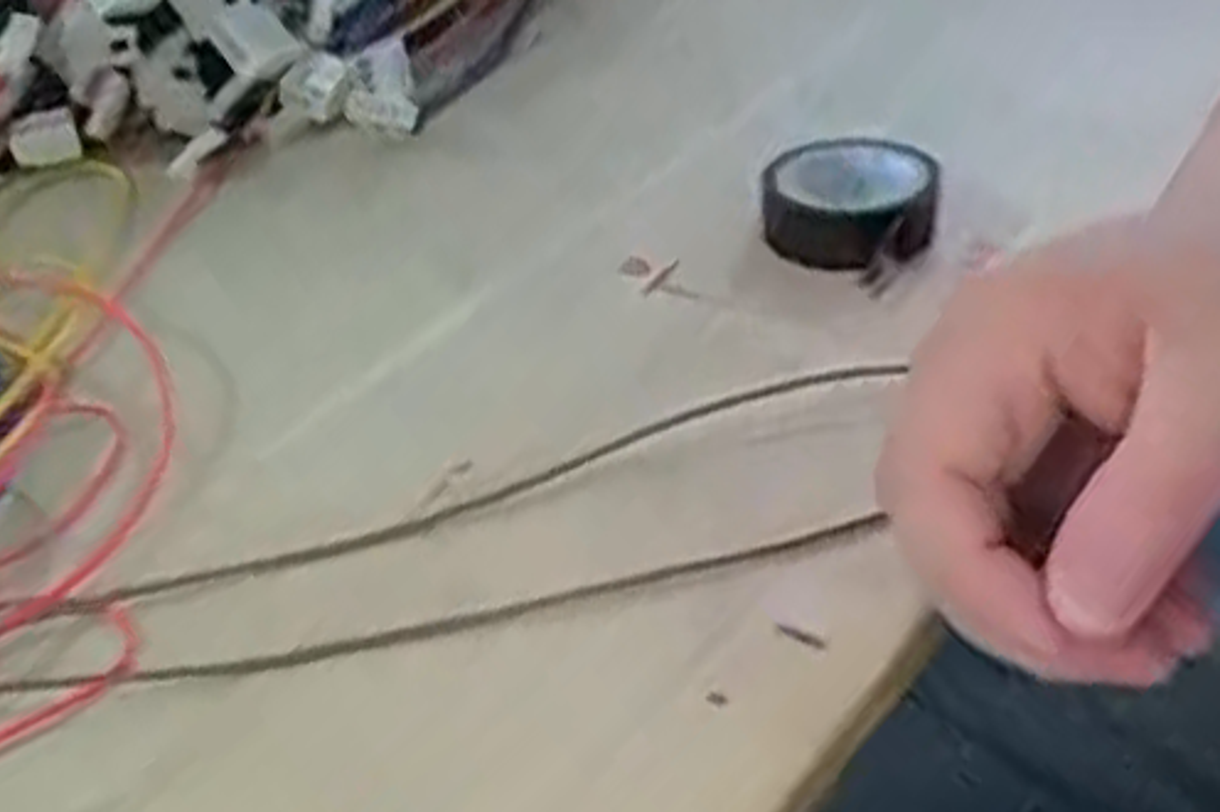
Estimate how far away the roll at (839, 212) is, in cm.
47.2
